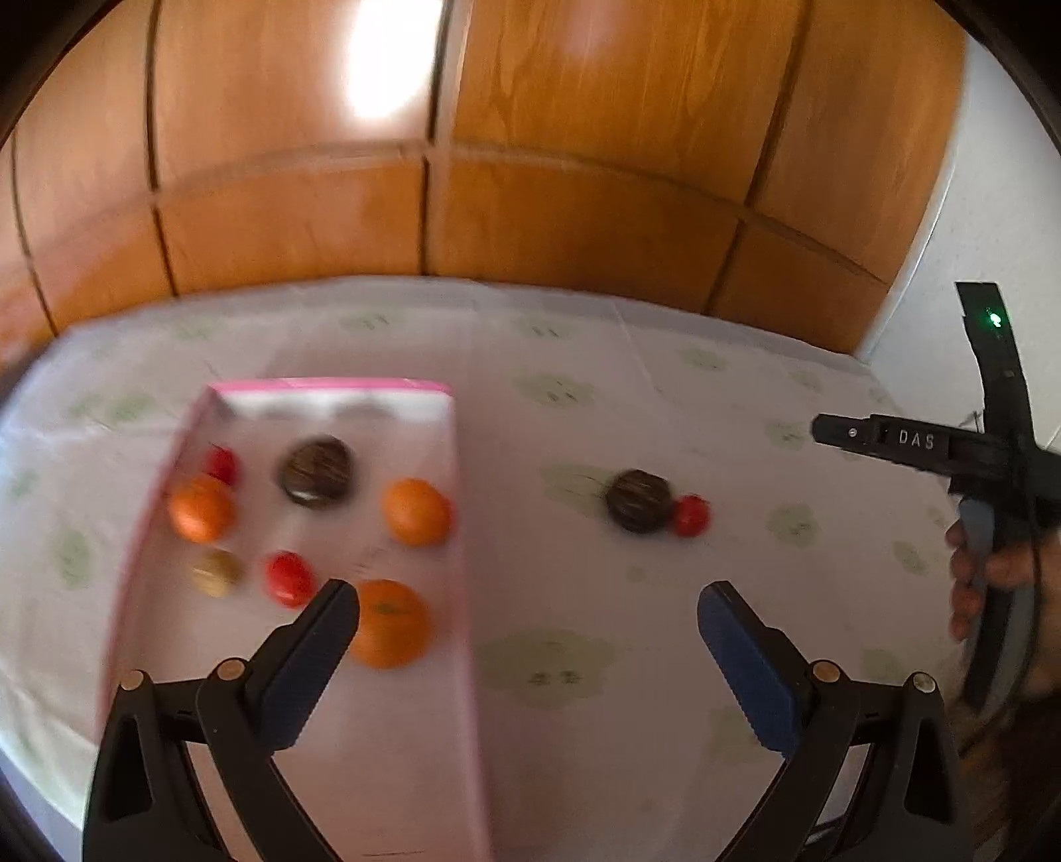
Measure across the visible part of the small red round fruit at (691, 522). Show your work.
Physical size ≈ 2.8 cm
Endpoints: (691, 494), (691, 538)
Apparent size = 538 − 494 = 44 px
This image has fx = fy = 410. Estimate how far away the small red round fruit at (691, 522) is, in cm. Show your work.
Depth = focal length × physical size ÷ apparent size = 410 × 2.8 ÷ 44 = 26.1 cm
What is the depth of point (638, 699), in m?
0.18
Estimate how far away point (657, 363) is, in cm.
38.9
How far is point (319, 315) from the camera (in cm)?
35.3
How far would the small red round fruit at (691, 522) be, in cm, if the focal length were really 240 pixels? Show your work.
Depth = focal length × physical size ÷ apparent size = 240 × 2.8 ÷ 44 = 15.3 cm
